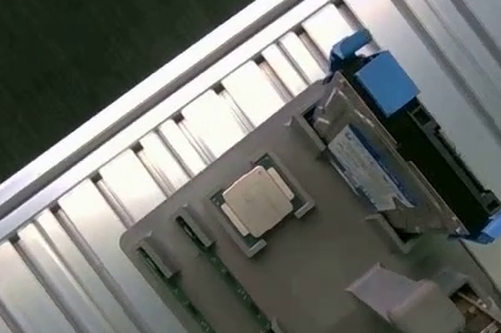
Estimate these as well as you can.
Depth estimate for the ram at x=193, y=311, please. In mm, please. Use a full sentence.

Seen from the camera, the ram at x=193, y=311 lies at a depth of 357 millimetres.

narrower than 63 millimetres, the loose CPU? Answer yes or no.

Yes.

